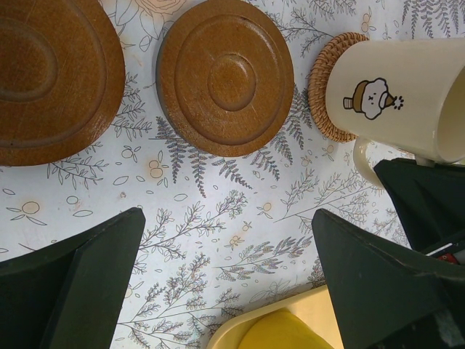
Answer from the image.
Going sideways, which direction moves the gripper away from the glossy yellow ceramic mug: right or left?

left

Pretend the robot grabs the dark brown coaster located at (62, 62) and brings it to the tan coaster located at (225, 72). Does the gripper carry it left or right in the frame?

right

